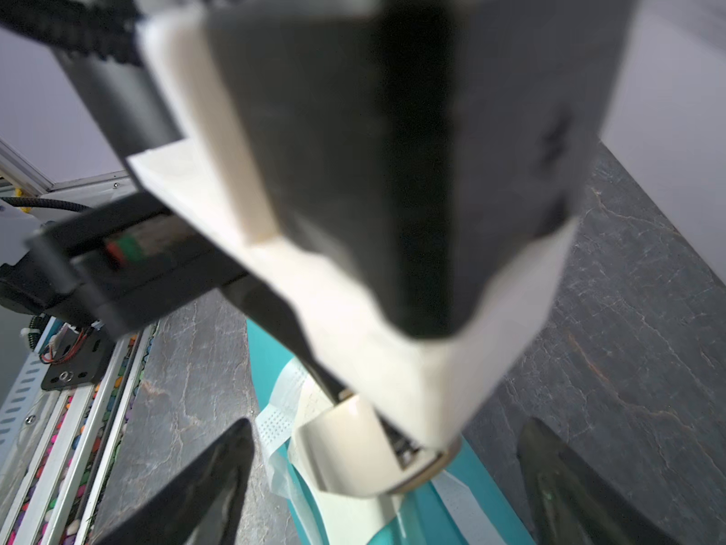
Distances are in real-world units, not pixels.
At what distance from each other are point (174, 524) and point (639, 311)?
0.435m

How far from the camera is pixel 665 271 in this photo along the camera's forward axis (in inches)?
13.45

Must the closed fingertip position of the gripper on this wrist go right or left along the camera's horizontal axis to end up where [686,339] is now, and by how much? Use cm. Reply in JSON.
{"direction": "right", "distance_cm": 33.6}

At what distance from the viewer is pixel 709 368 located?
283 millimetres

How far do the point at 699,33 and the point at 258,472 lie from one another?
640 mm

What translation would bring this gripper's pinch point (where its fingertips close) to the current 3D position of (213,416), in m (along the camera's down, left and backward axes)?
(0.101, 0.173, -0.261)

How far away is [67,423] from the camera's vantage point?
385mm

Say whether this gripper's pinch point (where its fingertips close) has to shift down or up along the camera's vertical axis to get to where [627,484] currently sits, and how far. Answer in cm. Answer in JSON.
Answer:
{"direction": "down", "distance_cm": 12.4}

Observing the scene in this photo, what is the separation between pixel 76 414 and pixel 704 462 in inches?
25.63

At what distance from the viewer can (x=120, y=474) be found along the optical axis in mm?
344

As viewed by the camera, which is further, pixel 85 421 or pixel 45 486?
pixel 85 421

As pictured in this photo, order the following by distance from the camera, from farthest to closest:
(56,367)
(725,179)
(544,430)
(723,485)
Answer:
(56,367) → (725,179) → (723,485) → (544,430)

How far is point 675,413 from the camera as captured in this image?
0.891 ft

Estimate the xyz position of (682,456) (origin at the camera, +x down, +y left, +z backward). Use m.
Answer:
(0.153, -0.285, -0.255)

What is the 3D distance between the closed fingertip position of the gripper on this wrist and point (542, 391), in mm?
281

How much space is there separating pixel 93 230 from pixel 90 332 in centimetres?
47.7

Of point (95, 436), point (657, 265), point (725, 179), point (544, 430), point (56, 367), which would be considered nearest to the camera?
point (544, 430)

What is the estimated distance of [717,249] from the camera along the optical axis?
31.4 cm

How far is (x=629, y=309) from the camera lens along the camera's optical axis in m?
0.328

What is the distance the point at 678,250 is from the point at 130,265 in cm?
52.5

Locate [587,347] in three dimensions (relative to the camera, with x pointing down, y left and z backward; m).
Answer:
(0.075, -0.245, -0.317)

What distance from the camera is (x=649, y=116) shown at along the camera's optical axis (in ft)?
1.223

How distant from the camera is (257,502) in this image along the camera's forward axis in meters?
0.304

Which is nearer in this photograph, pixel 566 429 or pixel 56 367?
pixel 566 429

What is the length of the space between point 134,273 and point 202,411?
0.347m

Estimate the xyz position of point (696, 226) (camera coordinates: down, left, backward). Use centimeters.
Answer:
(-5.1, -39.6, -33.3)

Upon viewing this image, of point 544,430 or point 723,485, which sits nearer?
point 544,430
